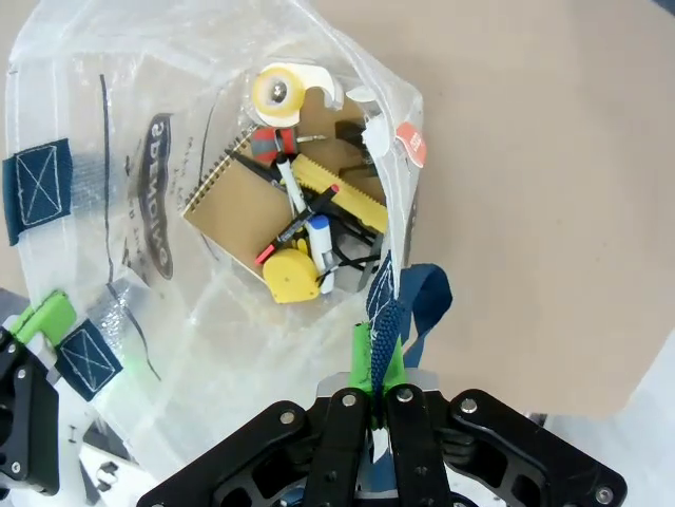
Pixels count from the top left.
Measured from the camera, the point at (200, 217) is 41.7 centimetres away.
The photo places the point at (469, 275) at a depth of 43.7 centimetres.
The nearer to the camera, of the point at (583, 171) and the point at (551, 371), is the point at (583, 171).
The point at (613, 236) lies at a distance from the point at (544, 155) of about 15.1 centimetres.
